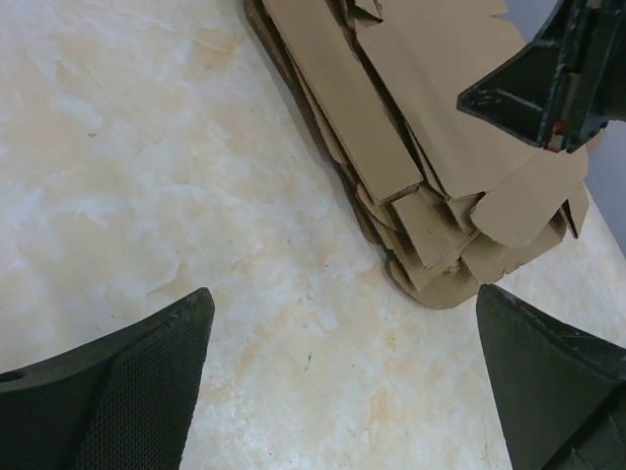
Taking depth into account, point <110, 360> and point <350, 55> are 31.0 centimeters apart.
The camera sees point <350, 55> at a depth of 34.1 centimeters.
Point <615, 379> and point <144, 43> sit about 30.8 centimeters from each other.
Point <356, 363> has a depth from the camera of 28.9 centimeters.
